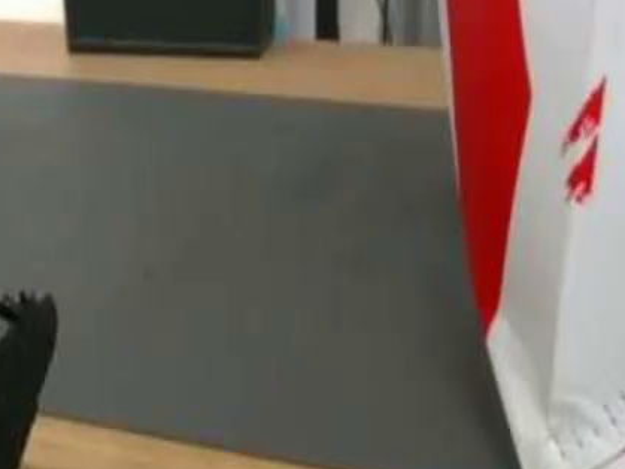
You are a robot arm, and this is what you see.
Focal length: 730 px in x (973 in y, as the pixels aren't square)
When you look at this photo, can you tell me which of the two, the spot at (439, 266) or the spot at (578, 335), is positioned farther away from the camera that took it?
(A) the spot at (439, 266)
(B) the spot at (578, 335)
(A) the spot at (439, 266)

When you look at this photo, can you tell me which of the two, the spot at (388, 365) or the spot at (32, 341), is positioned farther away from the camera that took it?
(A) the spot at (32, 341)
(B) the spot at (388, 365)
(B) the spot at (388, 365)

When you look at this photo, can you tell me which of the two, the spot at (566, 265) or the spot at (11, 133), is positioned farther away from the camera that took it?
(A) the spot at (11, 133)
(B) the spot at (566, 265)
(A) the spot at (11, 133)

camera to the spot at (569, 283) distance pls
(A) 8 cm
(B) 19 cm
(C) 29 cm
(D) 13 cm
(B) 19 cm

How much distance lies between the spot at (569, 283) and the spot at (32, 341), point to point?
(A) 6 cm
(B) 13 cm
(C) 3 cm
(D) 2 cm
(B) 13 cm

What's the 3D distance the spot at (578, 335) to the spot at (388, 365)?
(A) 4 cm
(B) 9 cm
(B) 9 cm

